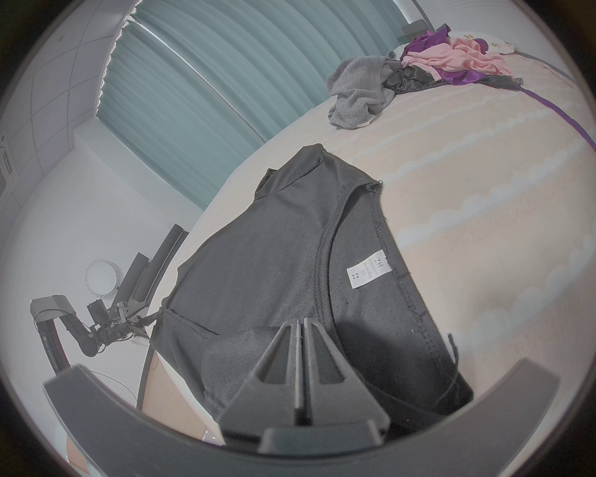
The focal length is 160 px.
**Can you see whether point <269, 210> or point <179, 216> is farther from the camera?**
point <179, 216>

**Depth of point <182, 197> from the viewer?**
approximately 2.21 metres

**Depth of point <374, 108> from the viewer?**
approximately 0.25 metres

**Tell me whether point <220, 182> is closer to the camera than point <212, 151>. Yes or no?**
no

